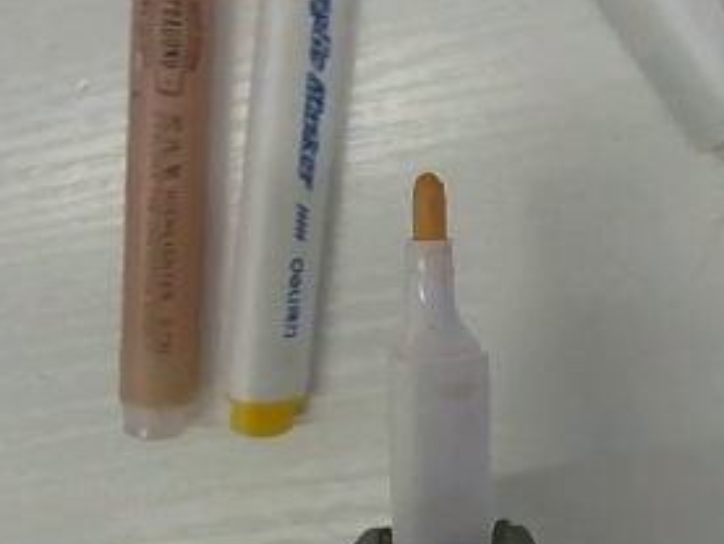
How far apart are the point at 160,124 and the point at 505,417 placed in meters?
0.068

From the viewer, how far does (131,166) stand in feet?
0.543

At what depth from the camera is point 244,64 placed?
0.538ft

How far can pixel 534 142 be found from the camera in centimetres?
15.3

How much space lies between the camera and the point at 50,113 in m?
0.175

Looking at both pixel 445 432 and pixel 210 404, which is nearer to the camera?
pixel 445 432

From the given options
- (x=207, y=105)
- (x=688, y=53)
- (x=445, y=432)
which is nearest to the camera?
(x=445, y=432)

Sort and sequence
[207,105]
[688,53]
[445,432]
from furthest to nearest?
[207,105]
[688,53]
[445,432]

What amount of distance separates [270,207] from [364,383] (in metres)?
0.031

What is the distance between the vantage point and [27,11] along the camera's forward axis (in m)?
0.173

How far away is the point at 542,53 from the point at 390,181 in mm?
29

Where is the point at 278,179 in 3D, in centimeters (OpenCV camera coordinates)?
(-1.2, -1.3, 15.9)

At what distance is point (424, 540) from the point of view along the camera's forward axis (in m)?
0.120

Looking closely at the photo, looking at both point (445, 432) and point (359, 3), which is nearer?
point (445, 432)

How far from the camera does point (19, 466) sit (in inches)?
7.32

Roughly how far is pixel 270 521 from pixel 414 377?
2.67 inches

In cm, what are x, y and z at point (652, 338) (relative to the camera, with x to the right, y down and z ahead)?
(4.4, 1.0, 15.2)

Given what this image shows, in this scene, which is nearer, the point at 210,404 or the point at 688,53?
the point at 688,53

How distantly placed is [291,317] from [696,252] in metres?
0.062

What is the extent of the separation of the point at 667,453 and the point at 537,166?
0.158ft

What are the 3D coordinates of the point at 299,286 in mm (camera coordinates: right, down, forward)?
(-9, 3, 163)

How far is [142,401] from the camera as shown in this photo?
17.1cm

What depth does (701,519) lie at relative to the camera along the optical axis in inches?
6.04
